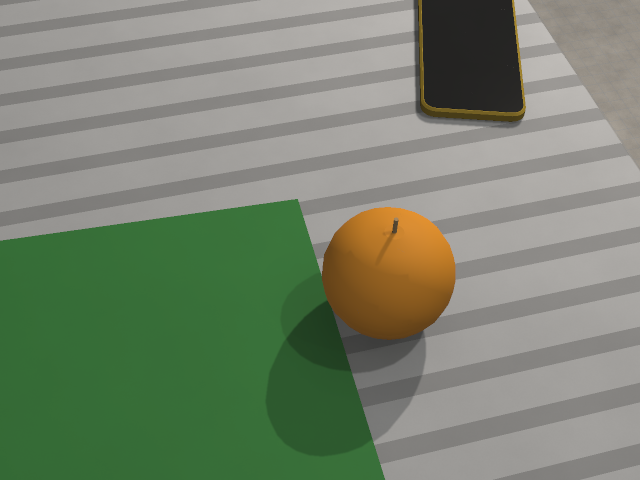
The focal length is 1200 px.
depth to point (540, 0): 1.961 meters
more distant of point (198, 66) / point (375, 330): point (198, 66)
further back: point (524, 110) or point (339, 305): point (524, 110)
